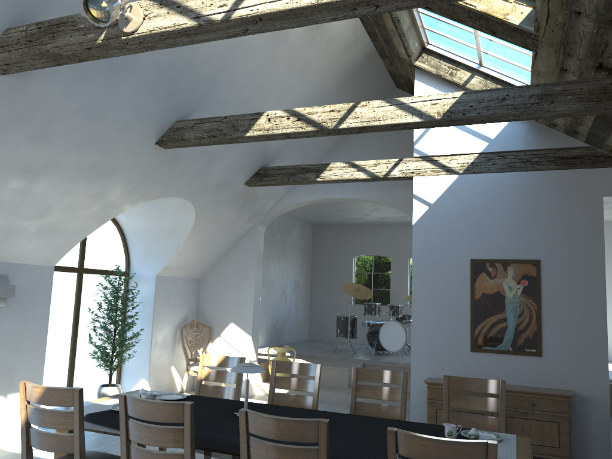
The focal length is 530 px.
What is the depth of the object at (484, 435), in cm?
332.1
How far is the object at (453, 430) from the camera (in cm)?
322.1
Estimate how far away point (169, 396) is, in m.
4.149
